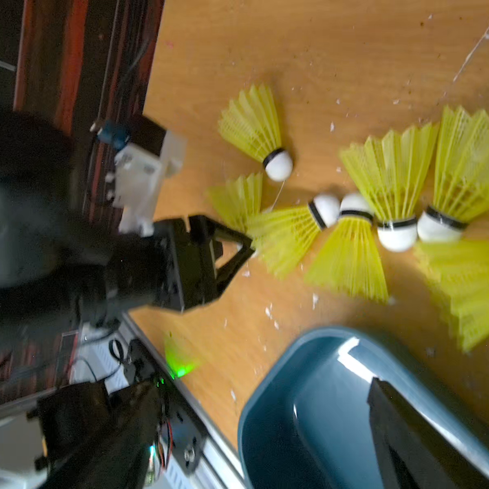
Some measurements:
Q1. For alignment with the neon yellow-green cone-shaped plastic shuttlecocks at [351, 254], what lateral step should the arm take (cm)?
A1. 7.7 cm to the right

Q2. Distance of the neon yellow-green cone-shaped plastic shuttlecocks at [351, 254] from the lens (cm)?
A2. ~21.7 cm

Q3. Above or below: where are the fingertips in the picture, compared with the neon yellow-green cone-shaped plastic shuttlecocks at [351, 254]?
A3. below

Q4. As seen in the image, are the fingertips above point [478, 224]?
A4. no

